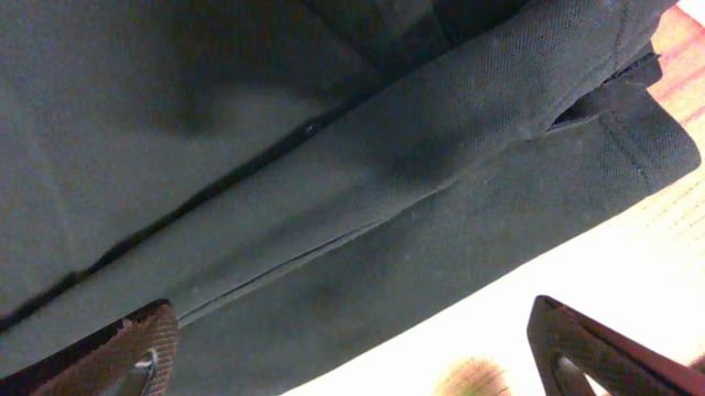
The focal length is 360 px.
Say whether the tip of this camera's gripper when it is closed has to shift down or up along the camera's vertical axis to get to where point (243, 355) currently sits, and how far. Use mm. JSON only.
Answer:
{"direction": "down", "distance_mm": 51}

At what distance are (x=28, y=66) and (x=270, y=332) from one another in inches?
6.37

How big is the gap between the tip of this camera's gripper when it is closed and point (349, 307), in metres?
0.087

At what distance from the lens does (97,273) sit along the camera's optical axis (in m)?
0.180

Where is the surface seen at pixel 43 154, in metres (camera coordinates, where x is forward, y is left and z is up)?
(0.161, 0.139, 0.019)

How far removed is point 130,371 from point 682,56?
21.0 cm

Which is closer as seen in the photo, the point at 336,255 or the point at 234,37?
the point at 234,37

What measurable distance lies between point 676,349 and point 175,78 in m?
0.269

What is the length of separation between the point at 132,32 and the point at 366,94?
98mm

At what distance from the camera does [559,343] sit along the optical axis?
0.080 meters

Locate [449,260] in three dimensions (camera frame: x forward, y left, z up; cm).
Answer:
(16.8, -4.7, -3.0)

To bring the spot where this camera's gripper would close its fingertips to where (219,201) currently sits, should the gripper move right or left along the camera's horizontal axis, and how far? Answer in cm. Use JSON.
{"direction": "left", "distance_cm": 5.9}

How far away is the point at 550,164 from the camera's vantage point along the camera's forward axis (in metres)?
0.151

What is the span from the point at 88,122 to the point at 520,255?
0.203 m

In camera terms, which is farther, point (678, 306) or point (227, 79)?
point (678, 306)

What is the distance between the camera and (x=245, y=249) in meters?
0.172

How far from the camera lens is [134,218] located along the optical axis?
0.556 feet

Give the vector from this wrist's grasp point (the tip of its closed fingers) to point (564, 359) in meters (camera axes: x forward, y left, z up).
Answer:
(-0.017, -0.047, -0.001)

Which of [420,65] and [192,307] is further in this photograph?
[192,307]

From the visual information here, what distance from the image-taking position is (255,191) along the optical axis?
0.162 meters

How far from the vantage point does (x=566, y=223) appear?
15.9cm

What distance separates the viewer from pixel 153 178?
163mm

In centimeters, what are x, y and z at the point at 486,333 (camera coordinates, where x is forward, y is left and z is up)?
(18.0, -6.9, -7.0)

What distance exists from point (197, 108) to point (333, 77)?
0.059 meters

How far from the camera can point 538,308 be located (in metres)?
0.091
